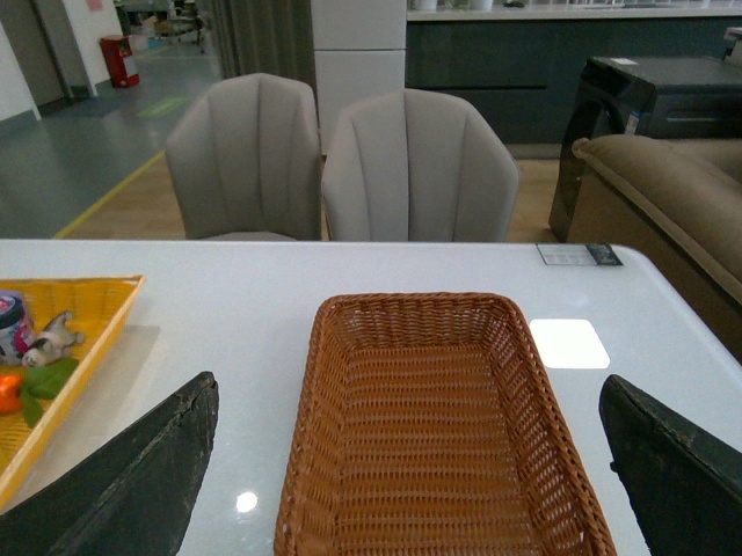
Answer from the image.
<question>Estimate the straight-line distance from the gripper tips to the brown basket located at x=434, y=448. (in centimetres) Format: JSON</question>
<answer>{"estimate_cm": 38.8}</answer>
